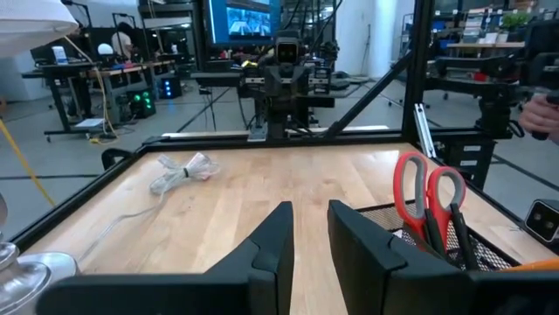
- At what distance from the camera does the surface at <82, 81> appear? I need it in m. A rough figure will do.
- 4.03 m.
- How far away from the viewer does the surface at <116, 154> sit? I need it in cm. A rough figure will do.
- 70 cm.
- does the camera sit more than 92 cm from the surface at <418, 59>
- No.
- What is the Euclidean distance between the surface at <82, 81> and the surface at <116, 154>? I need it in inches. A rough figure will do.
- 169 in.
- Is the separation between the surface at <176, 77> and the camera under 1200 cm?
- Yes.
